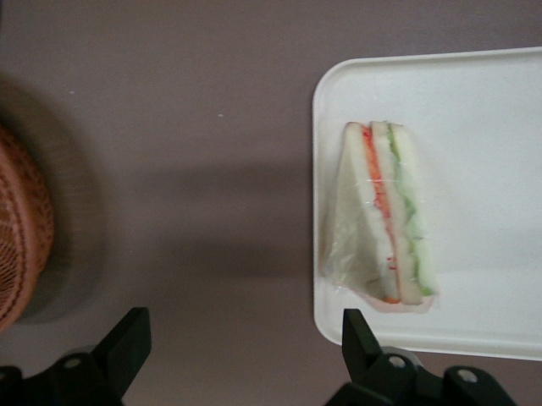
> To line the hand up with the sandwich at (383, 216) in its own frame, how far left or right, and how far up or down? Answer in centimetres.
9.7 centimetres right, 3.0 centimetres up
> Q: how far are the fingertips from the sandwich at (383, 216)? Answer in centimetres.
13.9 centimetres
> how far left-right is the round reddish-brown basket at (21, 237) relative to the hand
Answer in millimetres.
217 millimetres left
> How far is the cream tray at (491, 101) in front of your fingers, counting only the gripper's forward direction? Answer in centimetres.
11.6 centimetres
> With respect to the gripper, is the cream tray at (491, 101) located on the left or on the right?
right
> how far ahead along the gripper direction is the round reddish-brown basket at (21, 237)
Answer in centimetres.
13.9 centimetres
